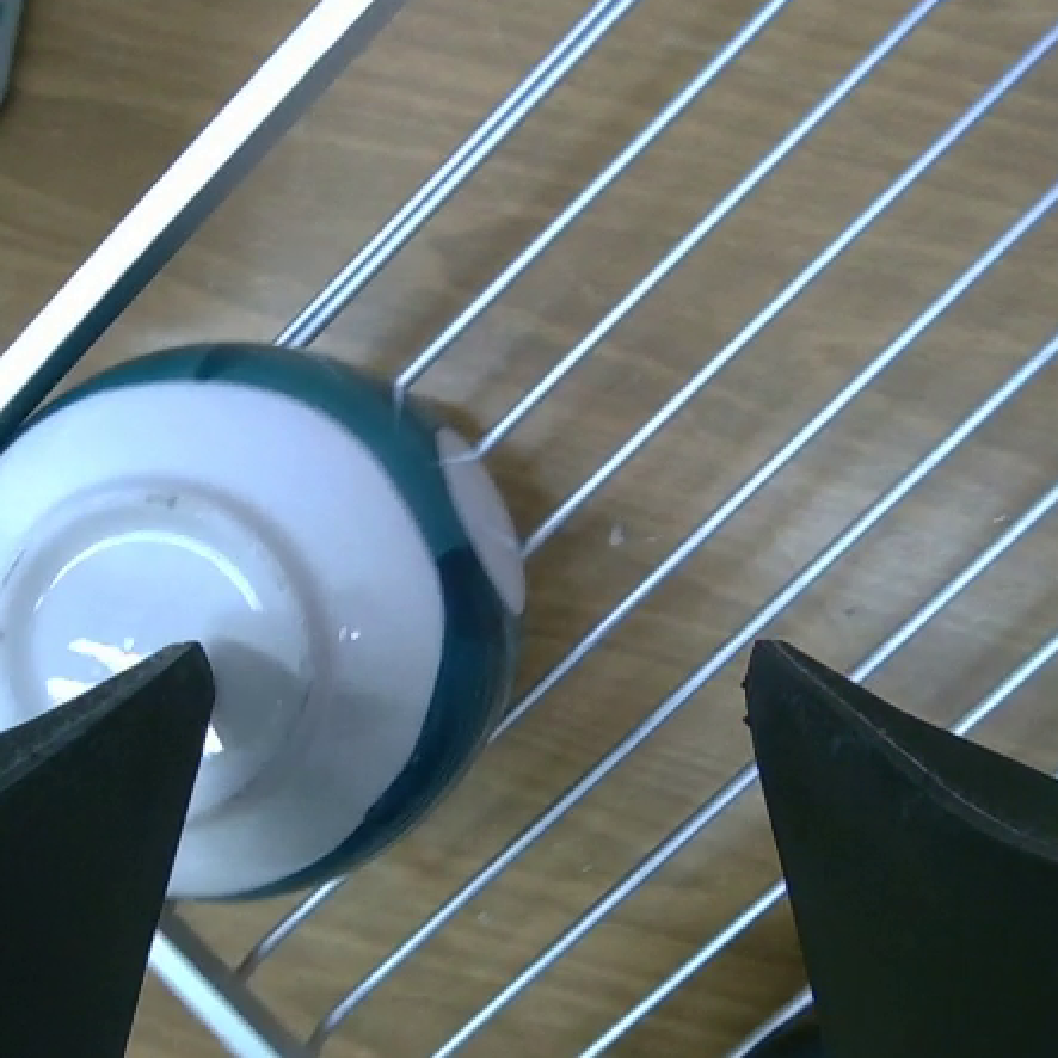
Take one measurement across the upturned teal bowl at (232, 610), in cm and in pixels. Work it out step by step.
Actual size ~ 10.0 cm
Edge pixels: (19, 431), (454, 778)
Size in pixels = sqrt((454 - 19)**2 + (778 - 431)**2) = 556 px
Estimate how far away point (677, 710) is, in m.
0.253
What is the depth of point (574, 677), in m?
0.255
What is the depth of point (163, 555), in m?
0.151
